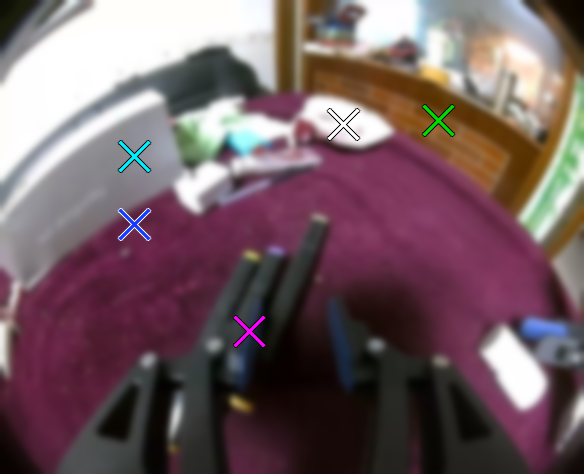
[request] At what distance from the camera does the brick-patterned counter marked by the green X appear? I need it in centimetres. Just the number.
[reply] 56.5
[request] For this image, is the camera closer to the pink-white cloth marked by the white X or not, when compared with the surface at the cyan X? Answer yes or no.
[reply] no
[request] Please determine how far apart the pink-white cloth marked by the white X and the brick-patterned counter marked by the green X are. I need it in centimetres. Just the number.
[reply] 62.0
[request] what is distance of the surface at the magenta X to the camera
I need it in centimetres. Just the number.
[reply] 8.9
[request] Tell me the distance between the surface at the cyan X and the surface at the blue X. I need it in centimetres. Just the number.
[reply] 6.8
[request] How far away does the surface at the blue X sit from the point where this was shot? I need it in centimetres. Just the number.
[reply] 18.4
